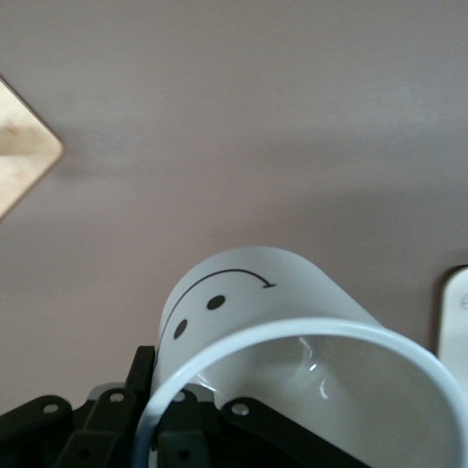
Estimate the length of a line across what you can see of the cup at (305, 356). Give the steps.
Real size: about 8.3 cm
Endpoints: (157, 356), (434, 357)
Apparent size = sqrt((434 - 157)^2 + (357 - 356)^2) = 277 px
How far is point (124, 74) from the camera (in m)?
0.433
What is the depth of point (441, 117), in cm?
43.3
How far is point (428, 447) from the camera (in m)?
0.124
